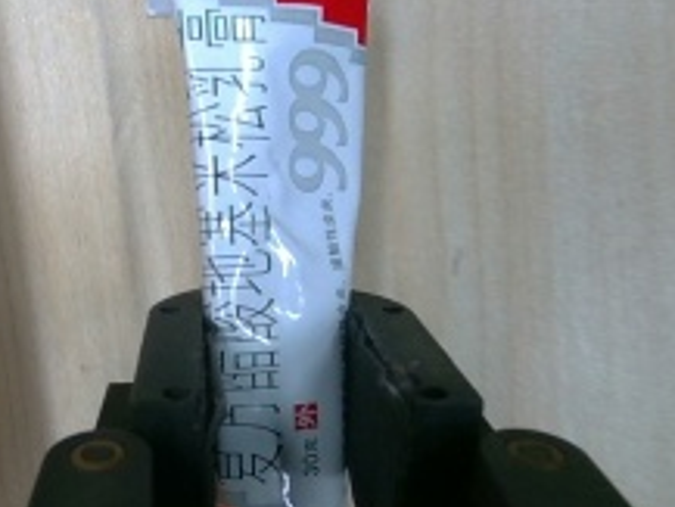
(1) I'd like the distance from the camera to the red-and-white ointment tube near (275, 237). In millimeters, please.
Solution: 85mm
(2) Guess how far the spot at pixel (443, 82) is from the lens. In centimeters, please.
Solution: 12.7cm
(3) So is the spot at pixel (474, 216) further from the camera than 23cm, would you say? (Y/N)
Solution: N
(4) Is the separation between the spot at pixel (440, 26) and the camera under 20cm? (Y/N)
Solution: Y
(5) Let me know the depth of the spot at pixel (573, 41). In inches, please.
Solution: 5.1in
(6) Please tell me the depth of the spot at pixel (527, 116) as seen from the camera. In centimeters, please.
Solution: 12.9cm
